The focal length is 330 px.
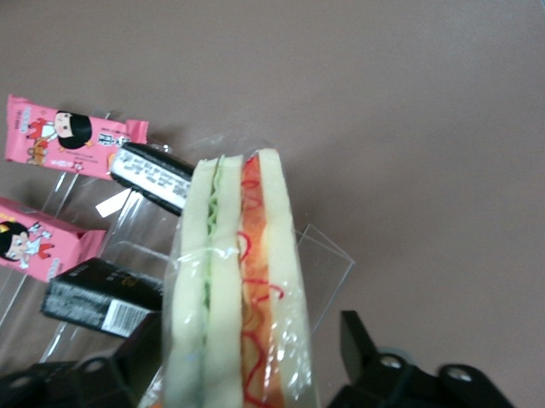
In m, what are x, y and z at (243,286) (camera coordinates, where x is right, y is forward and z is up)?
(-0.013, 0.133, -0.033)

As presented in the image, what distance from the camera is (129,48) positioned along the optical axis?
1.066 feet

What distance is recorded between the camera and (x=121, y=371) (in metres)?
0.103

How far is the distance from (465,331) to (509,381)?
0.081 m

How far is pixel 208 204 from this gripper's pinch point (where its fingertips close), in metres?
0.059

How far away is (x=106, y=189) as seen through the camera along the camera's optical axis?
1.085 feet

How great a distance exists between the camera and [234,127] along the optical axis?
335mm

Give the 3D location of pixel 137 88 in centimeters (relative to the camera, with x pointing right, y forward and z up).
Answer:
(-13.9, 32.8, 11.7)

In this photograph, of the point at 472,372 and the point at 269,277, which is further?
the point at 269,277

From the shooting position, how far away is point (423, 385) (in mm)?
94

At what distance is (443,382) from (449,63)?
0.347 meters

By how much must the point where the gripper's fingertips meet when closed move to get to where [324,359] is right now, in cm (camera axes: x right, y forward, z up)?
(6.3, 20.4, -11.7)

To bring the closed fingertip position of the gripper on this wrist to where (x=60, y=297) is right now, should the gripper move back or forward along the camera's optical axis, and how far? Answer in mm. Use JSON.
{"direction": "forward", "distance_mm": 44}

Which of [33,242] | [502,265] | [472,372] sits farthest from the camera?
[502,265]

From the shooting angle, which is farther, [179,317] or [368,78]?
[368,78]

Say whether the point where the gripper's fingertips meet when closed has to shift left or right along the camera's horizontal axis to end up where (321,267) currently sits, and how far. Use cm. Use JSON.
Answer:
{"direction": "right", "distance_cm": 5.8}

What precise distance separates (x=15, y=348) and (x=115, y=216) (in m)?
0.177

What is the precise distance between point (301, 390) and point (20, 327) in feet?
1.190

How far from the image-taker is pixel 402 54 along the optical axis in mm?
338

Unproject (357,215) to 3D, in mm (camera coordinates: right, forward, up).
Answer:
(86, 349, -12)

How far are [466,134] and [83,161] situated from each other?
37.3cm

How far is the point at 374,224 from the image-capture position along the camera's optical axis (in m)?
0.350

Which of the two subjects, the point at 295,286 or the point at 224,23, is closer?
the point at 295,286

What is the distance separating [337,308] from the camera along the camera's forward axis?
35.5cm

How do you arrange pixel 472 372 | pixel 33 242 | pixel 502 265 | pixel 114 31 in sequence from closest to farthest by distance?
1. pixel 472 372
2. pixel 33 242
3. pixel 114 31
4. pixel 502 265

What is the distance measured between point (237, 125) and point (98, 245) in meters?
0.174

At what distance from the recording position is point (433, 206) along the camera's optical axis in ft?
1.155
